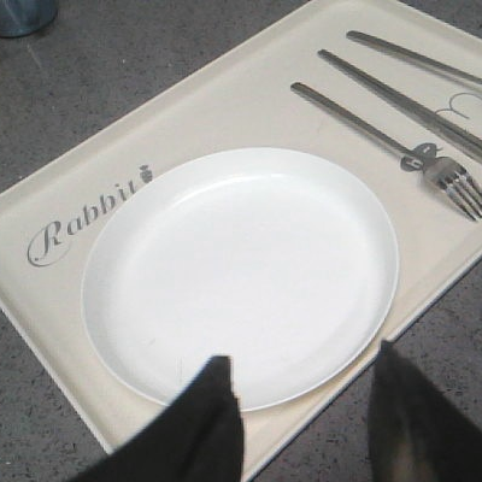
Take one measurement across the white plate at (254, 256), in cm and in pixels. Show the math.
True size ≈ 18.3 cm
Edges: (83, 279), (397, 279)
Size in the image = 397 - 83 = 314 px
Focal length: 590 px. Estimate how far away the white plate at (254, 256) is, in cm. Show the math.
Depth = focal length * true size / size in the image = 590 * 18.3 / 314 = 34.4 cm
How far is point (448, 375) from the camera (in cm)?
31.4
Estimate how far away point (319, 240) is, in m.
0.37
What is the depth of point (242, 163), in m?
0.40
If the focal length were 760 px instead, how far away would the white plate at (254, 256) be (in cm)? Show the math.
Depth = focal length * true size / size in the image = 760 * 18.3 / 314 = 44.3 cm
